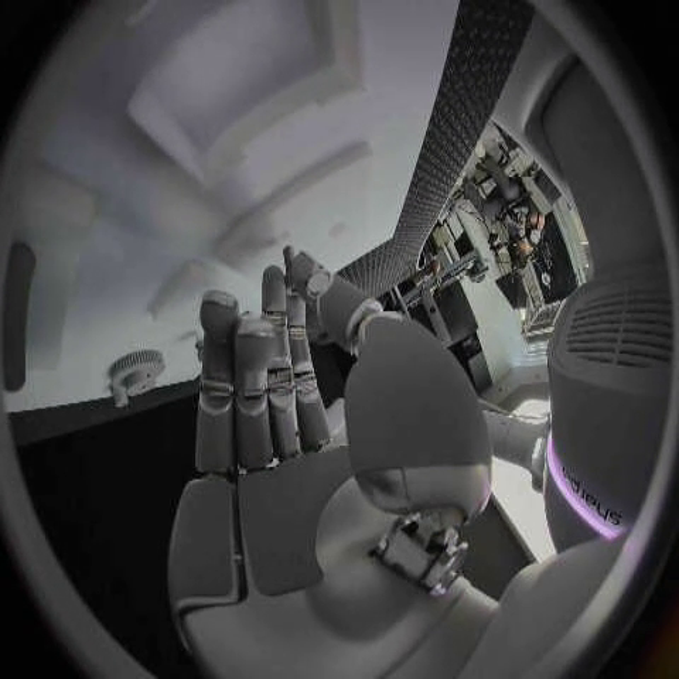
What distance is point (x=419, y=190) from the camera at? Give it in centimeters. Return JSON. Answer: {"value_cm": 17.3}
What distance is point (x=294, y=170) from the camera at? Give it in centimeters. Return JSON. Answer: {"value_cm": 8.6}
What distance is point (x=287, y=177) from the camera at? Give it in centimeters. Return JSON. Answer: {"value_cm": 8.7}
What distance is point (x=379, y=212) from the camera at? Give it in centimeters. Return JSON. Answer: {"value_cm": 17.2}
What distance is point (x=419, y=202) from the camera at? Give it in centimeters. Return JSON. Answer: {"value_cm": 20.0}
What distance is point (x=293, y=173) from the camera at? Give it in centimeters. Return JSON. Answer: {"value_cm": 8.7}
